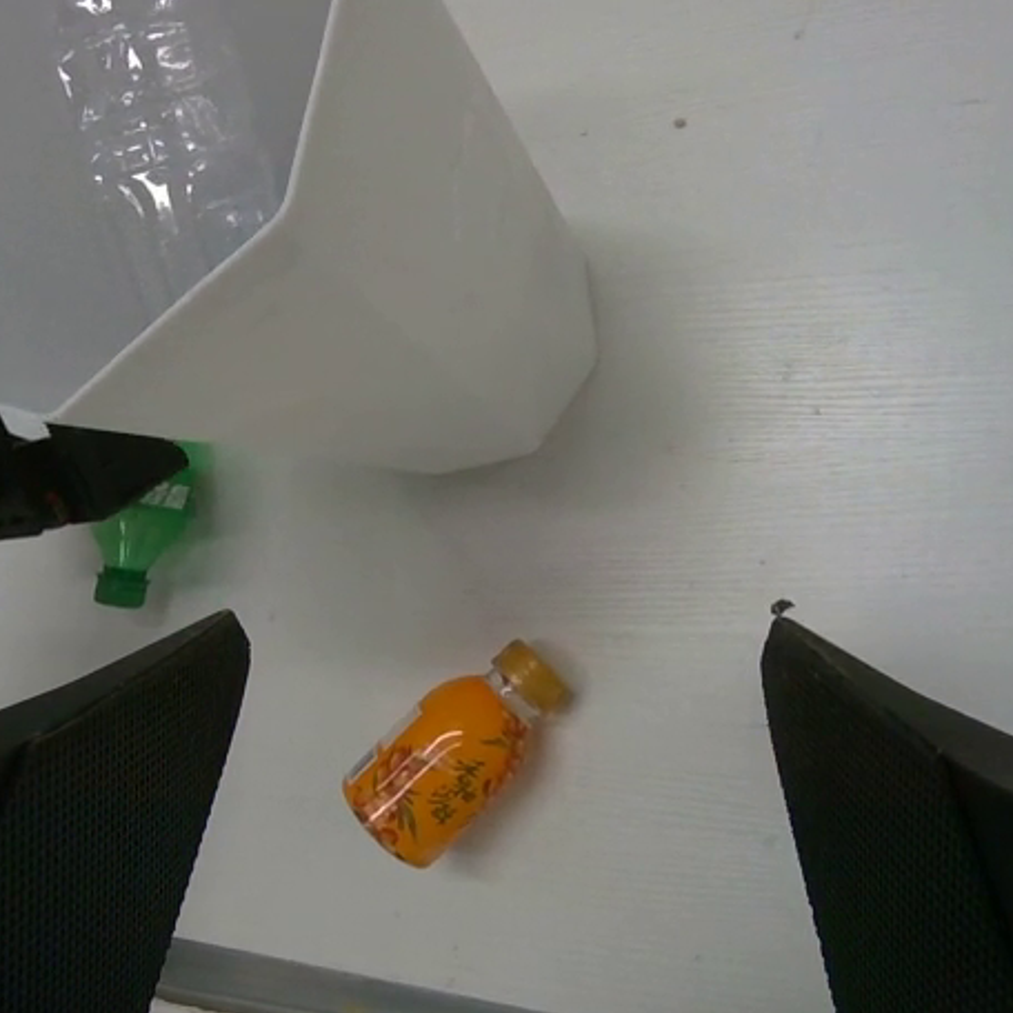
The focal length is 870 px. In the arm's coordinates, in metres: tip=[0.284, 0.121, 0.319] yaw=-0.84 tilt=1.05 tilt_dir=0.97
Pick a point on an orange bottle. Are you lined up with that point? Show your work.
Orange bottle: at (452, 756)
Going straight down, the gripper lands at: (759, 639)
Offset right in the image: about -0.138 m
Offset up in the image: about -0.058 m
Image right, in the arm's axes = (cos(yaw), sin(yaw)) = (cos(-0.84), sin(-0.84)) = (0.667, -0.745)
Image up, in the arm's axes = (-sin(yaw), cos(yaw)) = (0.745, 0.667)
Move = offset right * image right + offset up * image up = -0.138 * (0.667, -0.745) + (-0.058) * (0.745, 0.667) = (-0.135, 0.064) m
Target = tip + move = (0.284, 0.121) + (-0.135, 0.064) = (0.149, 0.185) m
Distance to move = sqrt((-0.135)^2 + 0.064^2) = 0.149 m
Lined up (within 0.02 m)? 0.149 >= 0.02, so no
